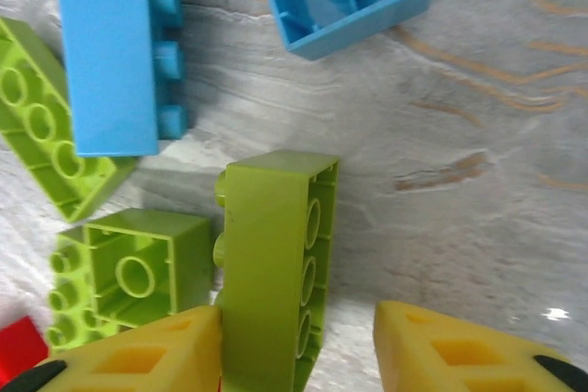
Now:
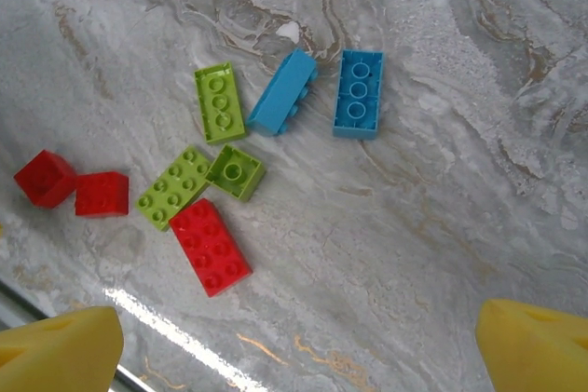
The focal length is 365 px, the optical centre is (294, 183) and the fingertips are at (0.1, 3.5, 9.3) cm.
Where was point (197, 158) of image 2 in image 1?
[80, 261]
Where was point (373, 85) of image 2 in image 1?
out of view
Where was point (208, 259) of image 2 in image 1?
out of view
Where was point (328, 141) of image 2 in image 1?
[310, 77]
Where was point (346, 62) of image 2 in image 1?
out of view
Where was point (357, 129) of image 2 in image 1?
[365, 12]
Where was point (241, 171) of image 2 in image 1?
[151, 272]
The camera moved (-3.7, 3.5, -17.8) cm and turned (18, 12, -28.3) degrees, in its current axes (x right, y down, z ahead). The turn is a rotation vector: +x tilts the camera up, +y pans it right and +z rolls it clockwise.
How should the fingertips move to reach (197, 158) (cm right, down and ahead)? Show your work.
Match in image 1: (80, 261)
Lens distortion: small
With the camera's turn undone = (80, 261) rotated by (-18, -12, 28.3) degrees = (-109, 245)
Shift in x = -109 - 197 = -306 px
Pixels from centre = -109 - 294 = -403 px
Depth = (focal length · move right - pixels from centre · move ahead) / shift = (365 · (-3.7) - (-403) · (-17.8)) / (-306) = (-1350.5 - 7173.4) / (-306) = -8523.9 / (-306) = 27.9 cm
Right of the camera = (x - centre x) · depth / focal length = (197 - 294) · 27.9 / 365 = -7.4 cm
Down from the camera = (y - centre y) · depth / focal length = (158 - 183) · 27.9 / 365 = -1.9 cm
From the fingertips = (right, down, depth) - fingertips = (-7.4, -1.9, 27.9) - (0.1, 3.5, 9.3) = (-7.5, -5.4, 18.6) cm
Would closing now pinch that exact spot? no
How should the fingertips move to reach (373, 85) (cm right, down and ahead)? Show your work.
Match in image 1: out of view, so can't triangulate
Depth ≈ 27.5 cm
Right of the camera = (x - centre x) · depth / focal length = (373 - 294) · 27.5 / 365 = 6.0 cm
Down from the camera = (y - centre y) · depth / focal length = (85 - 183) · 27.5 / 365 = -7.4 cm
From the fingertips = (right, down, depth) - fingertips = (6.0, -7.4, 27.5) - (0.1, 3.5, 9.3) = (5.9, -10.9, 18.2) cm
Would closing now pinch that exact spot? no
